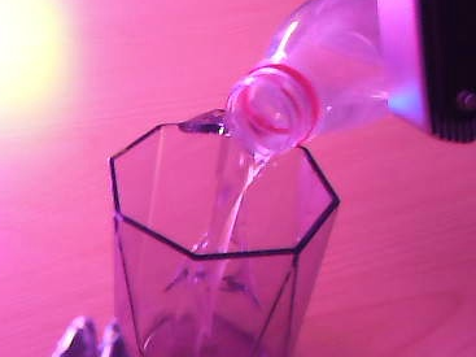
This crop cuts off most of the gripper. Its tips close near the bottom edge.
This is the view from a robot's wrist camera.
> Which way is the mug at <223, 304>, left or right of the gripper jaws?
right
> What is the remaining forward travel for the fingers to reach the mug at <223, 304>? (Unit: millimetres) Roughly is fine.
around 71 millimeters
